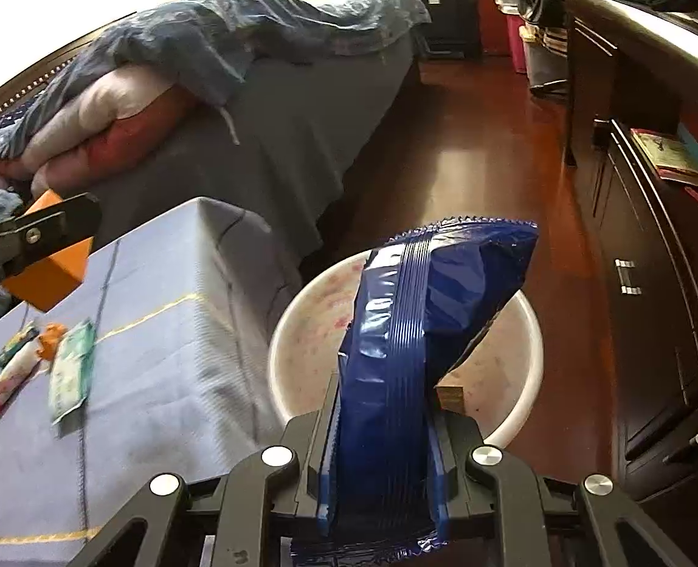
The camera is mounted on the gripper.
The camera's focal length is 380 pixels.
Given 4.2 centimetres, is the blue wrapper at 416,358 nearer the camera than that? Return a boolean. false
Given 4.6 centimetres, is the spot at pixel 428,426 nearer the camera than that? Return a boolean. false
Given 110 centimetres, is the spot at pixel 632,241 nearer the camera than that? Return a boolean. true
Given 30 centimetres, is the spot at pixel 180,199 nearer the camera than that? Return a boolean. false
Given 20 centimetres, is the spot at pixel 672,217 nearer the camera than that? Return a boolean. false
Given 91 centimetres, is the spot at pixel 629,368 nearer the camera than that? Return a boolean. true
